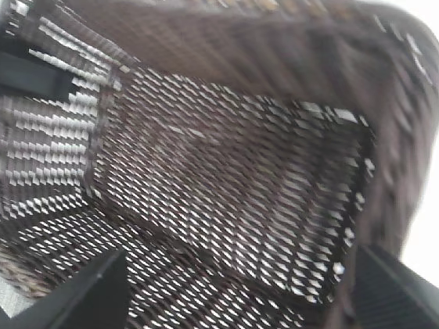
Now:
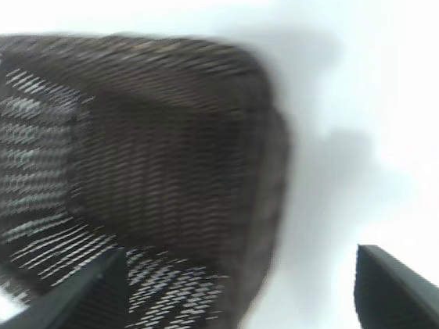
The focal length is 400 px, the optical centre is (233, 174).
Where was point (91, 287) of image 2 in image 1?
on the gripper
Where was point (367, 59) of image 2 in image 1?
out of view
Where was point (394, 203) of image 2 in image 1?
out of view
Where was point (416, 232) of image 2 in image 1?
out of view
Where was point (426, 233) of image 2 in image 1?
out of view
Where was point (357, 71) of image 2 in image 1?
out of view
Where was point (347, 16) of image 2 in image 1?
out of view
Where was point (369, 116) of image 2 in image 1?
out of view
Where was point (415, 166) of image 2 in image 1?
out of view
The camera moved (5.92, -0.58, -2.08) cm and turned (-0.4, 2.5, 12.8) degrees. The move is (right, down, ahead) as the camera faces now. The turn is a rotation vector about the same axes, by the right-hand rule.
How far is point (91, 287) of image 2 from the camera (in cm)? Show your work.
Same point in image 1: it moves with the camera, so can't triangulate
Depth ≈ 9.4 cm
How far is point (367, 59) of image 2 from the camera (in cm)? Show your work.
Same point in image 1: out of view, so can't triangulate
Depth ≈ 28.4 cm
